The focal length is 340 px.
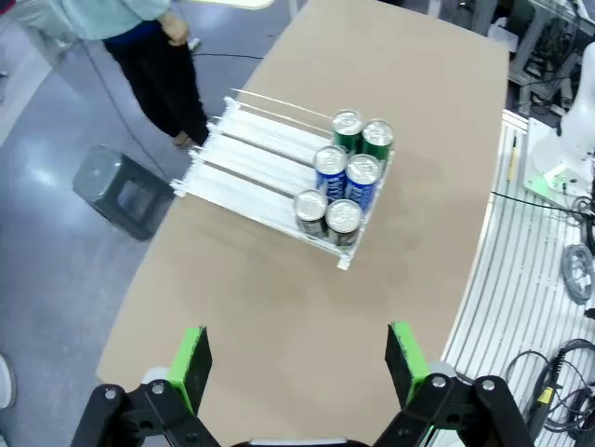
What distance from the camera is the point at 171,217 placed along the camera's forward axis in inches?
26.06

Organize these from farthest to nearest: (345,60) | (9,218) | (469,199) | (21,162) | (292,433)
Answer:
1. (21,162)
2. (9,218)
3. (345,60)
4. (469,199)
5. (292,433)

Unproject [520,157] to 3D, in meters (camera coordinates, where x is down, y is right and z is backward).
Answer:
(-0.188, 0.610, -0.774)

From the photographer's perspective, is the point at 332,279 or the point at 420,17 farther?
the point at 420,17

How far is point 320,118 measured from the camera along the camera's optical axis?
69.3 cm

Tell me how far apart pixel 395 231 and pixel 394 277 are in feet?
0.286

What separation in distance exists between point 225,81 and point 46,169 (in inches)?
56.28

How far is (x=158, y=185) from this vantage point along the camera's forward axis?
1564 millimetres

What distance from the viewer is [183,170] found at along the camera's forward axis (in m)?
1.747

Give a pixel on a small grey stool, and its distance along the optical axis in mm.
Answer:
(120,191), 1342 mm

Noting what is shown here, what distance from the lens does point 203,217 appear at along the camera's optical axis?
0.653 m

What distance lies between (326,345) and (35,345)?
196.3 cm

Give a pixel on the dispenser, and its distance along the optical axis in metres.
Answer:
(250, 163), 0.672 metres

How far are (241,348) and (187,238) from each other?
239 millimetres

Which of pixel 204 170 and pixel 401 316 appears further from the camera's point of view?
pixel 204 170

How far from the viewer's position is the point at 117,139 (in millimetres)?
1876

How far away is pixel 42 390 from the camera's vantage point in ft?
4.573

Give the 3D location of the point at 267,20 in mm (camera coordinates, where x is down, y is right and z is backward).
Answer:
(-1472, -229, -2095)

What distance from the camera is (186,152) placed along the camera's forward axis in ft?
5.852
